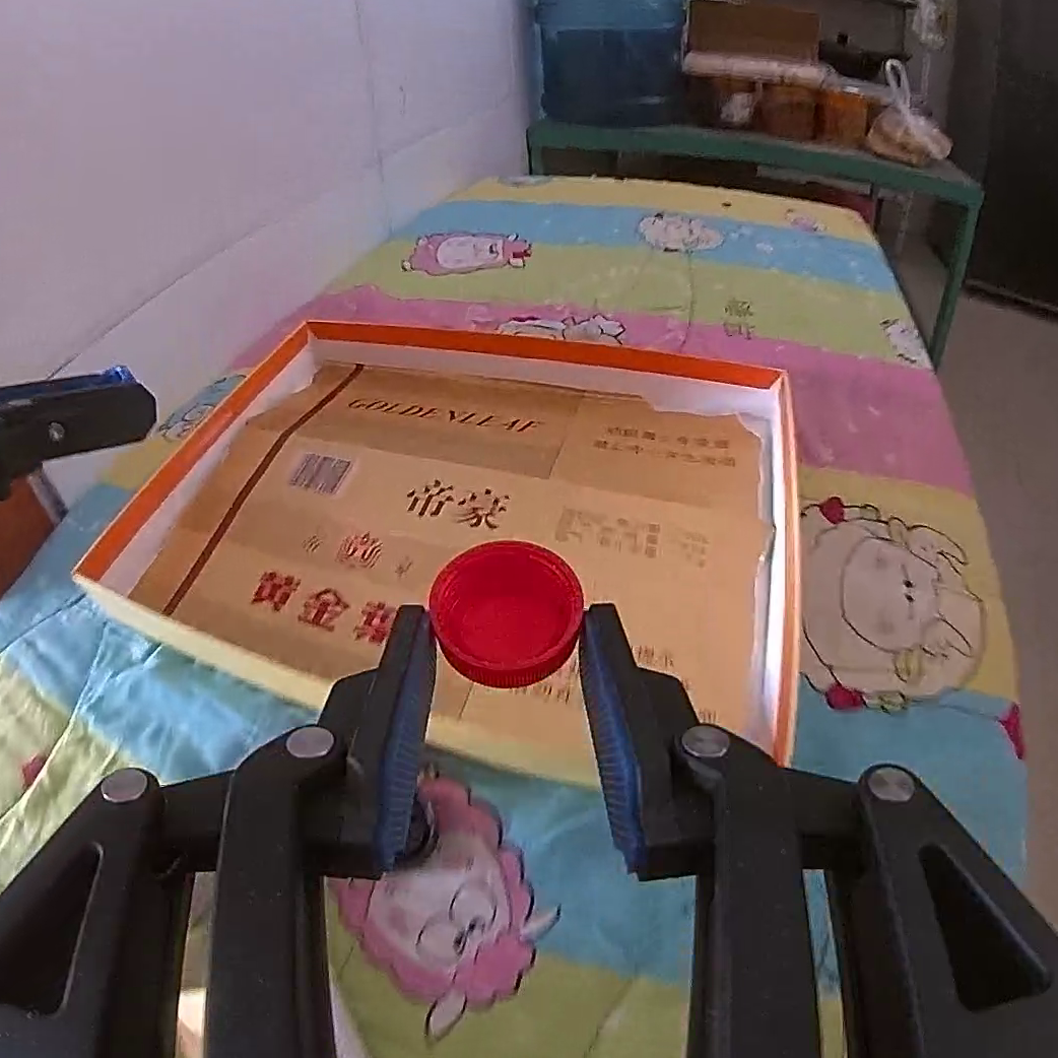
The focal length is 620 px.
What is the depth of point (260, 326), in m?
0.468
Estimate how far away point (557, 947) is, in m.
0.149
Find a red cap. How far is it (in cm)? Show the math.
Position in the image: (508, 606)
Edges: (485, 543), (532, 682)
Apparent span = √((532 − 485)² + (682 − 543)²) = 147 px
True span ≈ 3.0 cm
Depth = focal length × true span ÷ apparent span = 620 × 3.0 ÷ 147 = 12.7 cm
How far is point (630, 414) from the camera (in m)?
0.342
